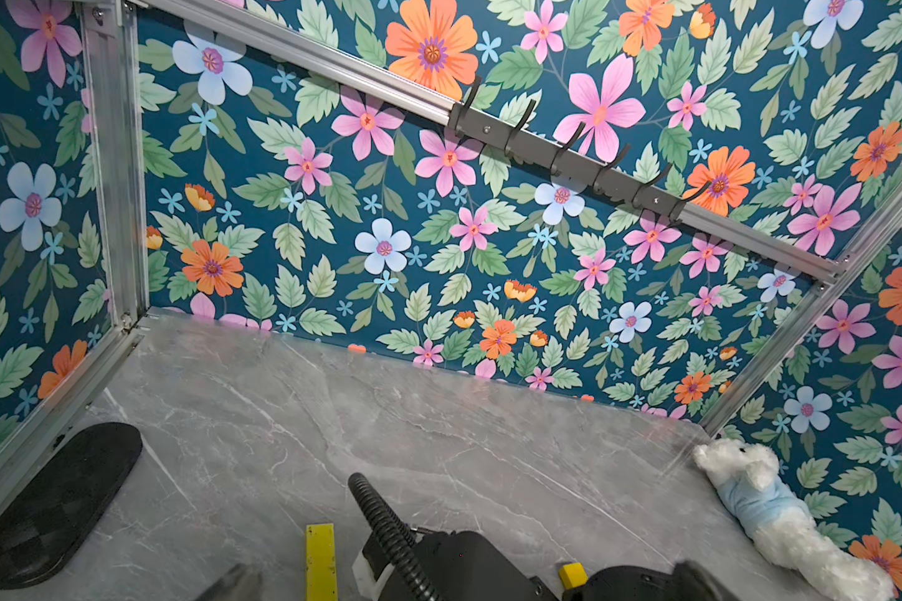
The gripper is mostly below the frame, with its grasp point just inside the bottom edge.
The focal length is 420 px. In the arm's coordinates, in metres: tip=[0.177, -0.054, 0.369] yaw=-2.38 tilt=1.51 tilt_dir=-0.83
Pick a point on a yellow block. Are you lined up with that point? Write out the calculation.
Yellow block: at (321, 539)
Spot straight below the gripper: below the image
Error right in the image ≈ -0.047 m
Error up in the image ≈ 0.231 m
Image right, in the arm's axes = (cos(yaw), sin(yaw)) = (cos(-2.38), sin(-2.38)) = (-0.724, -0.690)
Image up, in the arm's axes = (-sin(yaw), cos(yaw)) = (0.690, -0.724)
Move = error right × image right + error up × image up = -0.047 × (-0.724, -0.690) + 0.231 × (0.690, -0.724) = (0.193, -0.135) m
Target = tip + move = (0.177, -0.054) + (0.193, -0.135) = (0.370, -0.189) m
Length of the move = √(0.193² + (-0.135)²) = 0.236 m
Lined up (within 0.02 m)? 0.236 ≥ 0.02, so no
